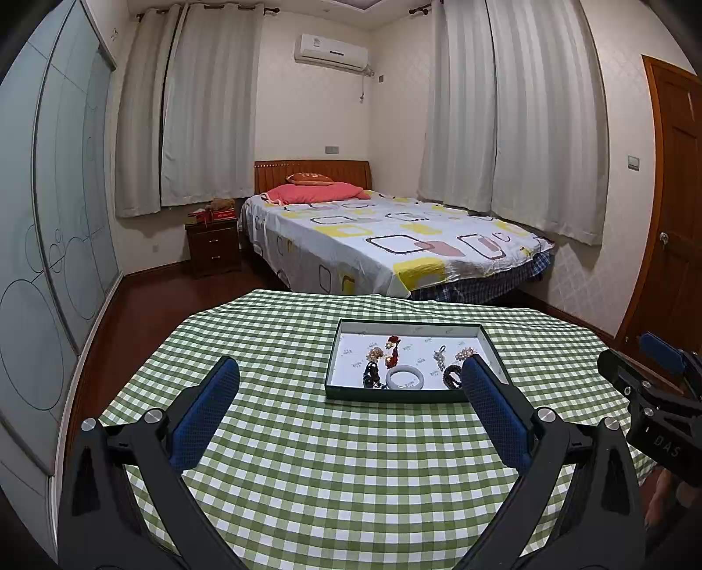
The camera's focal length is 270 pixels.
Identify whichever of pixel (444, 324) and pixel (274, 128) lies farther from the camera.
Answer: pixel (274, 128)
Give the depth of pixel (181, 246) relative to the camera. Use m.
Answer: 2.23 meters
Measure the straight-line distance from pixel (444, 324) to pixel (274, 128). Use m.
Answer: 2.64 meters
What is the distance between the camera and pixel (501, 257) in m?
Answer: 1.19 meters
Depth to pixel (176, 229), please. Use m.
Answer: 2.15 meters
